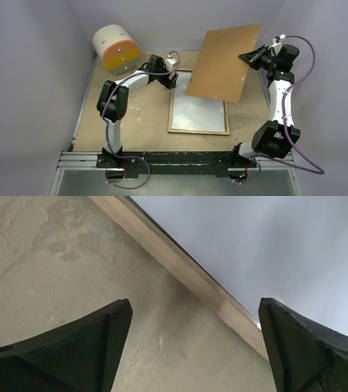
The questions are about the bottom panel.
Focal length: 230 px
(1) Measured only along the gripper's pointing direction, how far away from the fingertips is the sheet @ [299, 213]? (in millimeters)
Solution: Roughly 95 mm
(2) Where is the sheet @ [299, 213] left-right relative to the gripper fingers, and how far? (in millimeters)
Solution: 92 mm right
